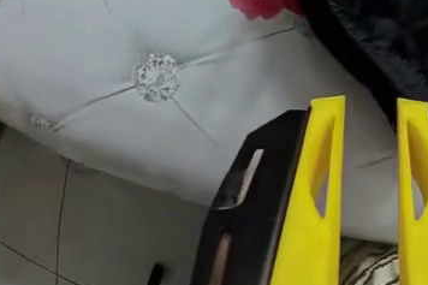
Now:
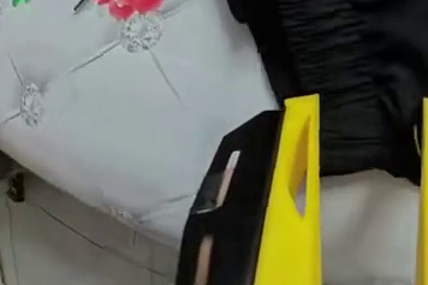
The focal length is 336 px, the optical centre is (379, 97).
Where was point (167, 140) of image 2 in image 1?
[95, 48]
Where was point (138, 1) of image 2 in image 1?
out of view
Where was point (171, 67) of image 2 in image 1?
out of view
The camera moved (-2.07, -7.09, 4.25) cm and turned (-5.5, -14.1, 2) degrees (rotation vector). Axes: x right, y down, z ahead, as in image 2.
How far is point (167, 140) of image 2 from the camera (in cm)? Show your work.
Match in image 1: (95, 48)
Lens distortion: too large to triangulate
Depth ≈ 17.3 cm
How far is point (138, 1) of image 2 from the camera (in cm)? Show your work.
Match in image 1: out of view, so can't triangulate
Depth ≈ 17.6 cm
